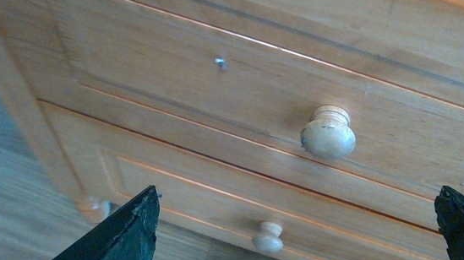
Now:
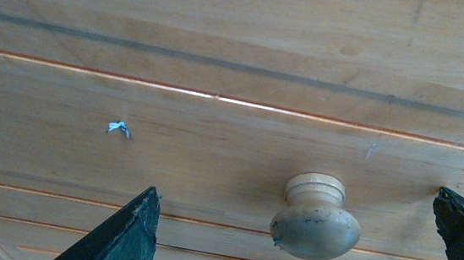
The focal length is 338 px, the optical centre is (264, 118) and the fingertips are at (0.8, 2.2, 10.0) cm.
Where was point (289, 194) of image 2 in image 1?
[314, 117]
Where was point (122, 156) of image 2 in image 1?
[215, 84]
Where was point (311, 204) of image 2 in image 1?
[327, 119]
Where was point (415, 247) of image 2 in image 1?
[397, 177]
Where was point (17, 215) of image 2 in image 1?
[129, 126]
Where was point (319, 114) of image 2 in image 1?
[337, 64]
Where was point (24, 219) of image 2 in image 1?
[133, 129]
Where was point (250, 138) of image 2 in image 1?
[295, 77]
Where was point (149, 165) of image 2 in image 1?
[230, 91]
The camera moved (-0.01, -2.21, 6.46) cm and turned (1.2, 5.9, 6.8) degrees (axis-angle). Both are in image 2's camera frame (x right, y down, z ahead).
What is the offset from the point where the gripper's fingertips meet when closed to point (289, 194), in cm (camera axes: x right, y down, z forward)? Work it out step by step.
Same point in image 1: (314, 117)
Lens distortion: small
With the camera's turn undone = (314, 117) rotated by (-1.2, -5.9, -6.8) degrees = (279, 120)
Shift in y = 120 - 194 = -74 px
Pixels from centre = 120 - 118 = 2 px
Depth = (focal length * move down - pixels from centre * move ahead) / shift = (338 * (-2.21) - 2 * 6.46) / (-74) = (-746.98 - 12.92) / (-74) = -759.9 / (-74) = 10.3 cm
Right of the camera = (x - centre x) * depth / focal length = (289 - 264) * 10.3 / 338 = 0.8 cm
Down from the camera = (y - centre y) * depth / focal length = (194 - 118) * 10.3 / 338 = 2.3 cm
From the fingertips = (right, down, depth) - fingertips = (0.8, 2.3, 10.3) - (0.8, 2.2, 10.0) = (0.0, 0.1, 0.3) cm
Between the fingers? yes
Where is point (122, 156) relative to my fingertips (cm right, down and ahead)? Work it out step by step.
Same point in image 1: (215, 84)
Lens distortion: small
With the camera's turn undone = (215, 84) rotated by (-1.2, -5.9, -6.8) degrees = (176, 99)
Shift in y = 99 - 156 = -57 px
Pixels from centre = 99 - 118 = -19 px
Depth = (focal length * move down - pixels from centre * move ahead) / shift = (338 * (-2.21) - (-19) * 6.46) / (-57) = (-746.98 - (-122.74)) / (-57) = -624.24 / (-57) = 11.0 cm
Right of the camera = (x - centre x) * depth / focal length = (122 - 264) * 11.0 / 338 = -4.6 cm
Down from the camera = (y - centre y) * depth / focal length = (156 - 118) * 11.0 / 338 = 1.2 cm
From the fingertips = (right, down, depth) - fingertips = (-4.6, 1.2, 11.0) - (0.8, 2.2, 10.0) = (-5.4, -1.0, 1.0) cm
Between the fingers? no
